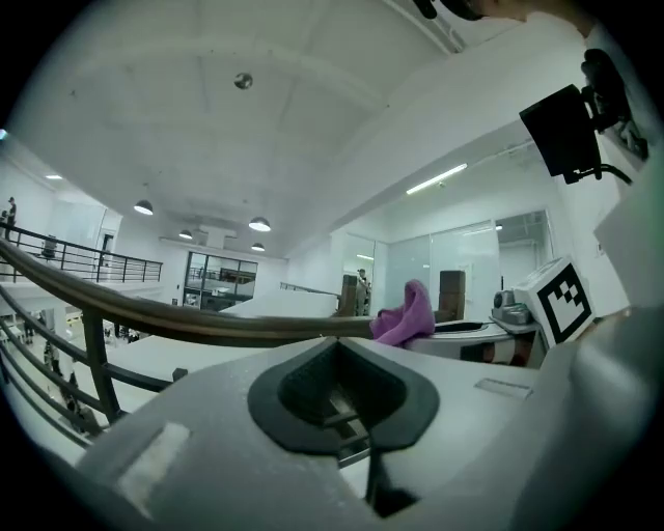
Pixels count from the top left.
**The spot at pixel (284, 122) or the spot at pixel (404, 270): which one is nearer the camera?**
The spot at pixel (284, 122)

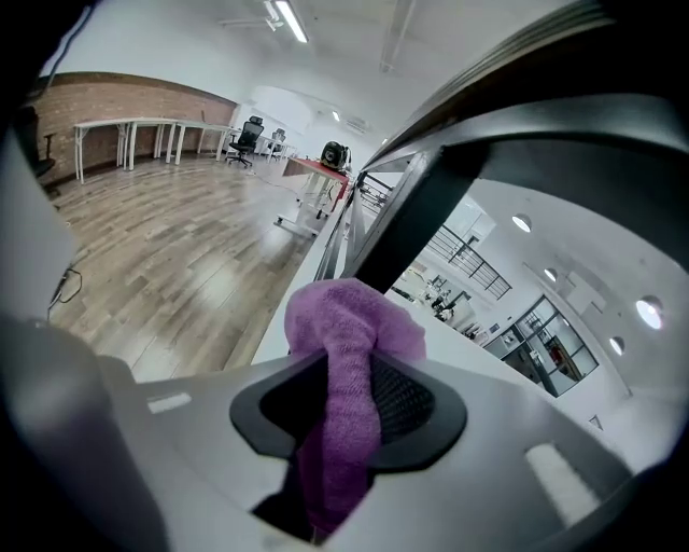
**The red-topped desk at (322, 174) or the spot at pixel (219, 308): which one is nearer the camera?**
The spot at pixel (219, 308)

